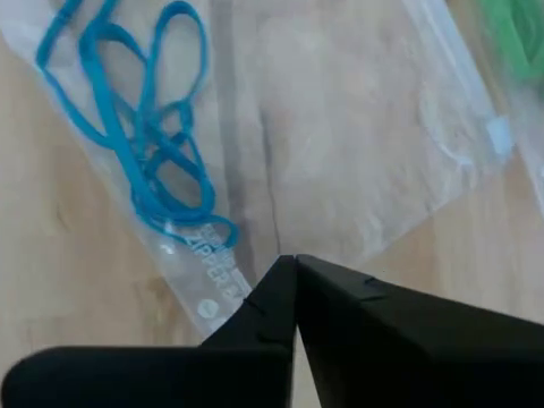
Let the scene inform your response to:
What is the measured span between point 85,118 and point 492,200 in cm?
17.6

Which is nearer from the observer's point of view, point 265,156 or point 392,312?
point 392,312

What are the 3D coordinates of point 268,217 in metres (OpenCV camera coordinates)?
(-0.002, 0.005, 0.151)

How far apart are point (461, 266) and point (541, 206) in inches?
1.91

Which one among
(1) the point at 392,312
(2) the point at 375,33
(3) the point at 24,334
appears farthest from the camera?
(2) the point at 375,33

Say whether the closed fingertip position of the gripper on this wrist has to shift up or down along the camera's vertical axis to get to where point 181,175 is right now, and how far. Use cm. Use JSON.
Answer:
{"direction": "up", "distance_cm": 3.0}

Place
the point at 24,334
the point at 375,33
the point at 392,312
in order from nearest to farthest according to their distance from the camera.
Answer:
the point at 392,312 < the point at 24,334 < the point at 375,33

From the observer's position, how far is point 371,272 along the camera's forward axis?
160 millimetres

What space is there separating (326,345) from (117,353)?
5.1cm

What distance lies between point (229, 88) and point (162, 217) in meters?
0.057

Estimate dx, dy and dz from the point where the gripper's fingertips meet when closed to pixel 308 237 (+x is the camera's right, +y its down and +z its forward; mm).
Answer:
(9, -5, 45)

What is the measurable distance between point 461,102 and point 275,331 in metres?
0.148

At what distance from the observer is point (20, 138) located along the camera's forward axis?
131 millimetres

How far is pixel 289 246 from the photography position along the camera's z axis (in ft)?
0.502

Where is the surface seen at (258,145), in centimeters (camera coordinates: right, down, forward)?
(-0.5, -2.3, 14.9)

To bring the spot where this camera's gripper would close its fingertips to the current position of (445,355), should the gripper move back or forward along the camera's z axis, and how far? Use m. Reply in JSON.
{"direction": "back", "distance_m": 0.072}

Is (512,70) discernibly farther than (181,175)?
Yes

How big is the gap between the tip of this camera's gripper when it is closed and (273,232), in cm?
4.3

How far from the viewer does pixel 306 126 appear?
0.500 ft

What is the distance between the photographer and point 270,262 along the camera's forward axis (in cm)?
15.2

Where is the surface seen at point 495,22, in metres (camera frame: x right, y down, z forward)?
(0.098, -0.080, 0.165)

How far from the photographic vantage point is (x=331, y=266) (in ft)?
0.317

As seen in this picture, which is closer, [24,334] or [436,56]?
[24,334]

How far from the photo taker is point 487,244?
0.171 m

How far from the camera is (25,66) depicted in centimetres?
13.1

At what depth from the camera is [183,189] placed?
14.3cm
